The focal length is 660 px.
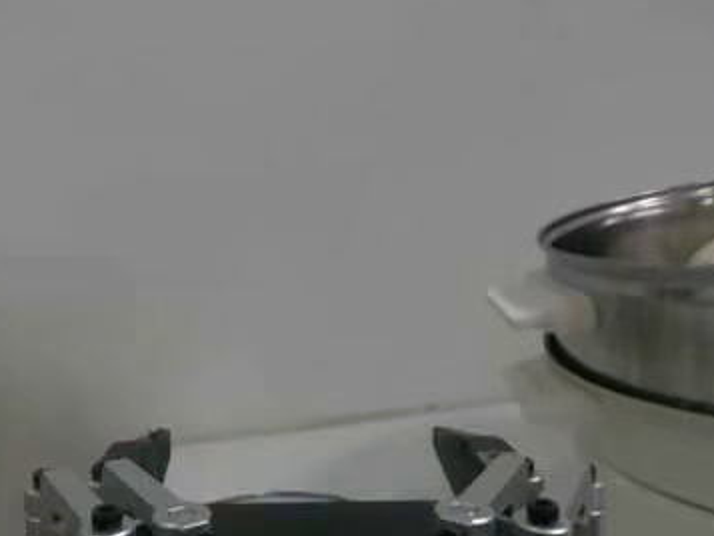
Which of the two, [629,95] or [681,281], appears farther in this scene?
[629,95]

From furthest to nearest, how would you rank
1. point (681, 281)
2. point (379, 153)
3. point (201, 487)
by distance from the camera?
point (379, 153), point (201, 487), point (681, 281)

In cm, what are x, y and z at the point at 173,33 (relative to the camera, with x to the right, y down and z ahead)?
(-19.1, -24.2, 66.2)

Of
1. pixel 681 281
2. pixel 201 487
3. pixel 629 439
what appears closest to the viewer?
pixel 681 281

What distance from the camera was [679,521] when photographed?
358mm

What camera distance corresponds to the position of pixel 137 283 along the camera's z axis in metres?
0.714

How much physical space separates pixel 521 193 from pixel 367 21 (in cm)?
23.0

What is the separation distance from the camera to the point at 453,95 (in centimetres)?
67.3

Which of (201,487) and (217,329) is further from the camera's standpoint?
(217,329)

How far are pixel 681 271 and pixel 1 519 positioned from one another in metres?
0.815

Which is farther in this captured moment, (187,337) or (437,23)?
(187,337)

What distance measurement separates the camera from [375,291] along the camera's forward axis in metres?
0.713

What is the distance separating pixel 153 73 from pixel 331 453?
0.434m

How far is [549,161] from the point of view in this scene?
26.96 inches

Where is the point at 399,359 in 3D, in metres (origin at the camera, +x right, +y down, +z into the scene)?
(0.043, 0.100, 0.729)

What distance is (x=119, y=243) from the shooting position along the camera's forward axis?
70.5 centimetres

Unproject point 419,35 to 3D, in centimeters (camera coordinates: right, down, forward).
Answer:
(5.7, -22.8, 66.2)

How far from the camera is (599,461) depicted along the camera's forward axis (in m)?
0.404

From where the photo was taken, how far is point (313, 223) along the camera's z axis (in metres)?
0.699

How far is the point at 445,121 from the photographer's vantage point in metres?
0.678

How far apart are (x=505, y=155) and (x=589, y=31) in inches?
5.32

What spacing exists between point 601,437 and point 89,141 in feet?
1.867

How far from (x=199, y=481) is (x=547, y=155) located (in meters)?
0.476
